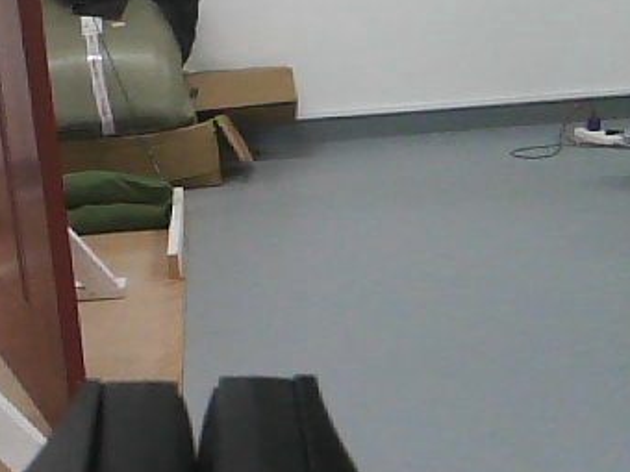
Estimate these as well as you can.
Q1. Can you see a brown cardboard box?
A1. yes

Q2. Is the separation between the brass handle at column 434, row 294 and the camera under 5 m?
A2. I can't spot any brass handle.

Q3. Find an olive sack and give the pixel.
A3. column 119, row 65

